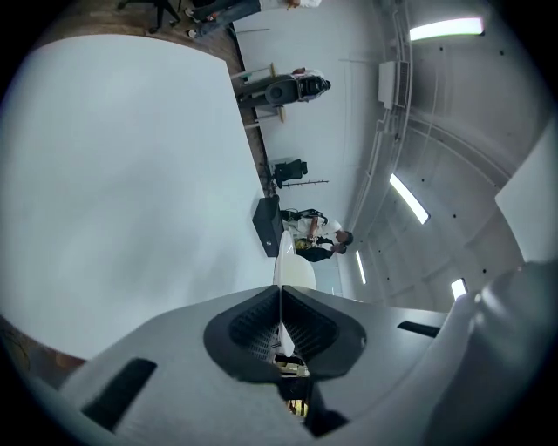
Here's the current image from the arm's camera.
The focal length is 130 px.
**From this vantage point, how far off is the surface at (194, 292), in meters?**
0.171 meters

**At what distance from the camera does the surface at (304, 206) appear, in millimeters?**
4608 millimeters

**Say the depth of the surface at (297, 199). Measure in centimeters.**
436.2 centimeters

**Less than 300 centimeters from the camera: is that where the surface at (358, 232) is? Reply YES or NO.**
NO

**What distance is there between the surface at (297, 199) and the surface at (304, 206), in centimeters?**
44.2 centimeters

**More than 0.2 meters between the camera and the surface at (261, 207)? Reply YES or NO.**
YES

